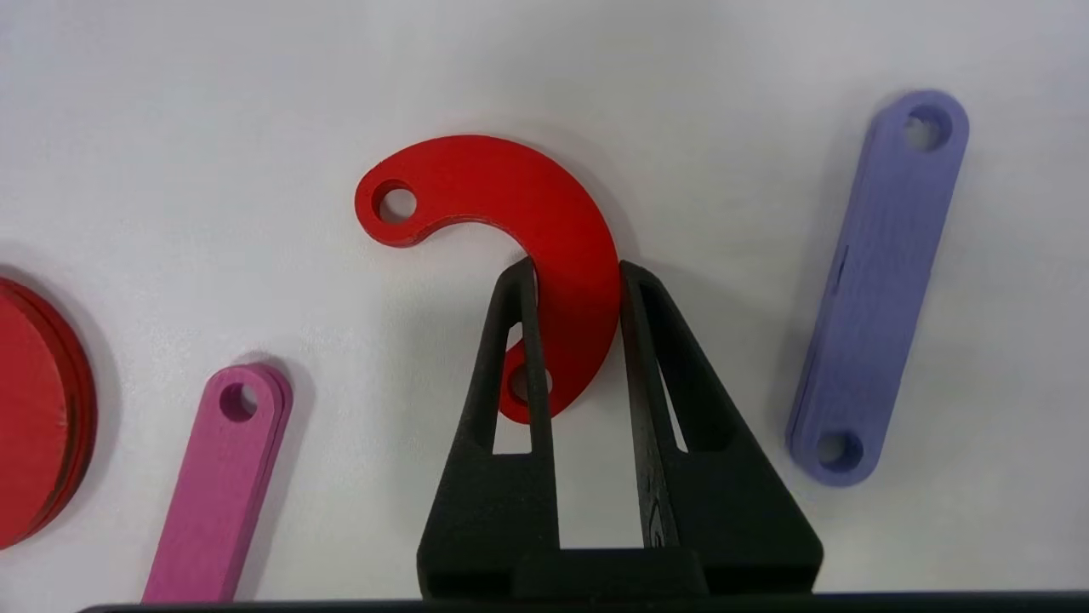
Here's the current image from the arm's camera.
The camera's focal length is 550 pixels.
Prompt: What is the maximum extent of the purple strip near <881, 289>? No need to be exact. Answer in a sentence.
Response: The object referred to as the purple strip near <881, 289> is roughly 9 centimeters long.

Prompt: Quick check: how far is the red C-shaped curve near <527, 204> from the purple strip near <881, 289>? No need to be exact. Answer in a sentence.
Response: The purple strip near <881, 289> lies at a distance from the red C-shaped curve near <527, 204> of about 8 centimeters.

